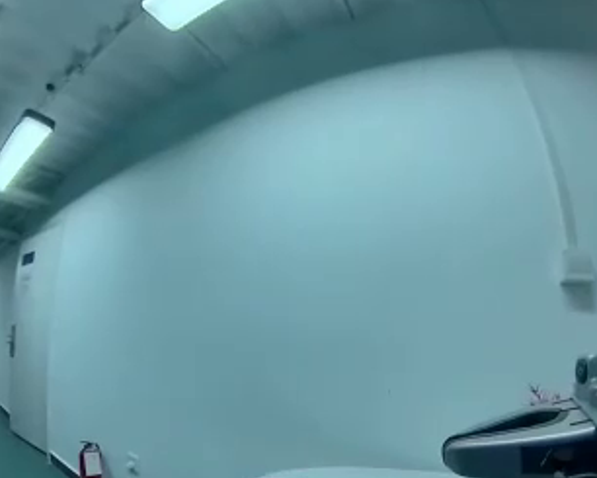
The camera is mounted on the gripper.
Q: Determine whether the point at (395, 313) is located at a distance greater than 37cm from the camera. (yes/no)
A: yes
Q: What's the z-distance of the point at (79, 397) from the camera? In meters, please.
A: 1.472m
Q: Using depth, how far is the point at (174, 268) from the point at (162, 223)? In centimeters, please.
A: 29.6cm
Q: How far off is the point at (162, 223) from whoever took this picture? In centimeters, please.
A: 151.2cm
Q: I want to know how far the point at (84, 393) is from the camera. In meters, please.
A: 1.447m
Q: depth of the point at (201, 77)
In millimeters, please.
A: 1801mm
